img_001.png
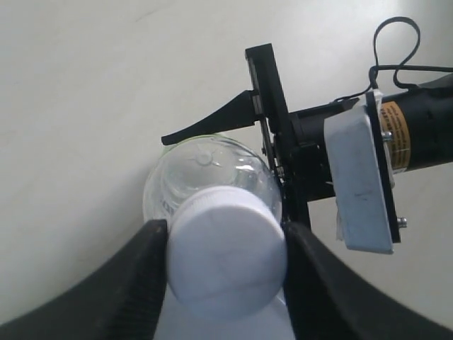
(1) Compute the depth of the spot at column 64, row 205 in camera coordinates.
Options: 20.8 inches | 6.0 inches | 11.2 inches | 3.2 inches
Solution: 11.2 inches
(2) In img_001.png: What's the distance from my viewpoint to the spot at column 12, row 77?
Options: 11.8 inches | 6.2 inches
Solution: 11.8 inches
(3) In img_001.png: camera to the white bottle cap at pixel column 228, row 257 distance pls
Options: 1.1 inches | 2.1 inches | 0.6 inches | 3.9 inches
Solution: 3.9 inches
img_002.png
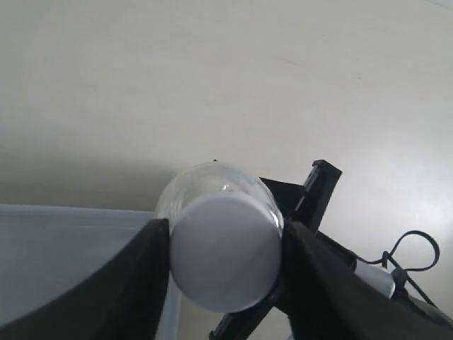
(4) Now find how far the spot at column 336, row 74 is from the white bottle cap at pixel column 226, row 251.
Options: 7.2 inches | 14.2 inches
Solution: 14.2 inches
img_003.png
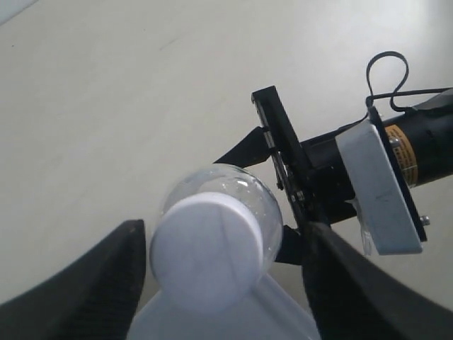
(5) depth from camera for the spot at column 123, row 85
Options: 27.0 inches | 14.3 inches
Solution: 14.3 inches
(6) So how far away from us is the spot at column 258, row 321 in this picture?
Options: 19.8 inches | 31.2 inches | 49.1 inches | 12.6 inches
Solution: 12.6 inches
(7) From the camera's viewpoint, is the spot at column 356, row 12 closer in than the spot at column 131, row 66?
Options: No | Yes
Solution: No
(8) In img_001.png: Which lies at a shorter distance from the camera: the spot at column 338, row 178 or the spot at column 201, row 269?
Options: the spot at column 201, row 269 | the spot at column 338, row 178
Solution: the spot at column 201, row 269
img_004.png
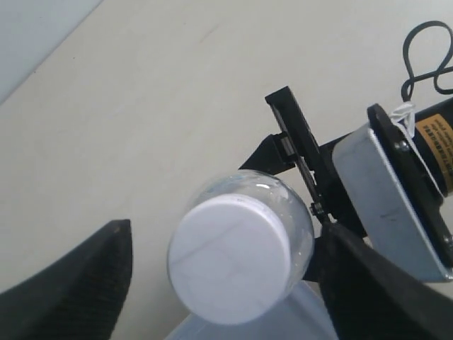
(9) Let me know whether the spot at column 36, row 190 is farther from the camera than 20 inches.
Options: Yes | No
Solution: No
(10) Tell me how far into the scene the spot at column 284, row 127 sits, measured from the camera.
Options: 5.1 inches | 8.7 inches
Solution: 8.7 inches
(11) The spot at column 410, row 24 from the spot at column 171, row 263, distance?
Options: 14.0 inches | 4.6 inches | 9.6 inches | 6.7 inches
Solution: 14.0 inches
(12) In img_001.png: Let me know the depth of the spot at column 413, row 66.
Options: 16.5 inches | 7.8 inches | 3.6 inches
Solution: 16.5 inches
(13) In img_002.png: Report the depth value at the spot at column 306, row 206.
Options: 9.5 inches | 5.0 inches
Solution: 9.5 inches
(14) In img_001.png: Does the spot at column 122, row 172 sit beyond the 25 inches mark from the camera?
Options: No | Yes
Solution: No
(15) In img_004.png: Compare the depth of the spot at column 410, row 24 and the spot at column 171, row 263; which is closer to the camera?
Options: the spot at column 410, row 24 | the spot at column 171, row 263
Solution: the spot at column 171, row 263
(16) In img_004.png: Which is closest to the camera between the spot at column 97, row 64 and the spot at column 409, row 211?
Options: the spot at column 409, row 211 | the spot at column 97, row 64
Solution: the spot at column 409, row 211
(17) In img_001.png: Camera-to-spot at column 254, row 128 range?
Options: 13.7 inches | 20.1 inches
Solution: 13.7 inches
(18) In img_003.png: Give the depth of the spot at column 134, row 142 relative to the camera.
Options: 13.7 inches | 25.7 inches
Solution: 13.7 inches
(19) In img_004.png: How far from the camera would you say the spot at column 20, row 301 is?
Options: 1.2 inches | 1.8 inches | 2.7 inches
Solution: 2.7 inches
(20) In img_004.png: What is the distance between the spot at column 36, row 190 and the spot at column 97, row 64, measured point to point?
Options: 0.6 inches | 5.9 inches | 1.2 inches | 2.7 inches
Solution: 5.9 inches
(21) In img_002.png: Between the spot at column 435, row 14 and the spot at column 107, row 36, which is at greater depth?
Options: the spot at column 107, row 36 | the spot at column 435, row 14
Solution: the spot at column 435, row 14
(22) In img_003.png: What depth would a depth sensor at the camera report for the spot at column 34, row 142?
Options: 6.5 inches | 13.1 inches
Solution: 13.1 inches
